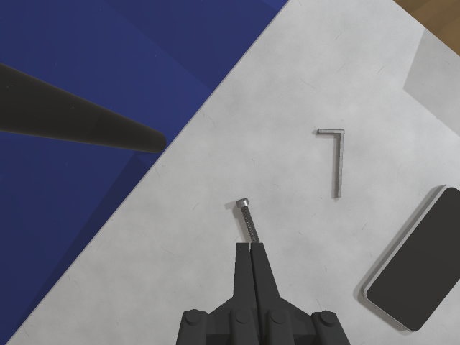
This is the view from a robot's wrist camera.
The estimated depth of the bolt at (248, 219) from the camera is 23.8 centimetres.
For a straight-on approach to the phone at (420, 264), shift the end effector 17.7 centimetres right and 8.1 centimetres down.
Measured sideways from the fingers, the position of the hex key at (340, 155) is 10.0 centimetres right.
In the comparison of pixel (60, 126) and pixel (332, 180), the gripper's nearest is pixel (332, 180).
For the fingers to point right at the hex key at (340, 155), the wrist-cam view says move up.
